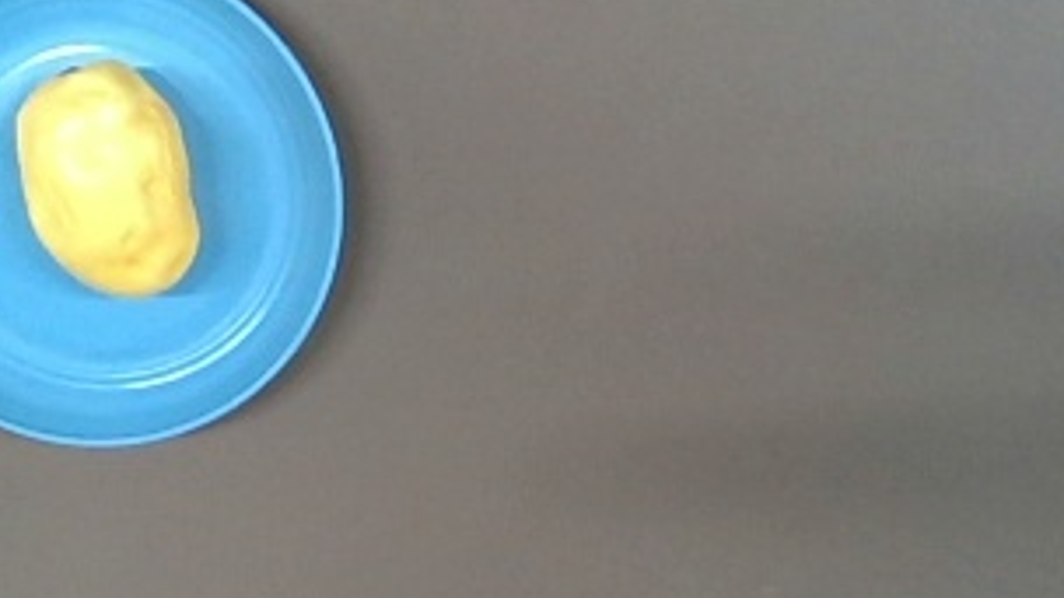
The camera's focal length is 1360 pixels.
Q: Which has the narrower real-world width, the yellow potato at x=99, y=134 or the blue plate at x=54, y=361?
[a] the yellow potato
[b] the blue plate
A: [a]
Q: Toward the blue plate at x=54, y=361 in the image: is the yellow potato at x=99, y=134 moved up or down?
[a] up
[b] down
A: [b]
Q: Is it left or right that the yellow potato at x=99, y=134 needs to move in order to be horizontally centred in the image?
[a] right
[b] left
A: [a]
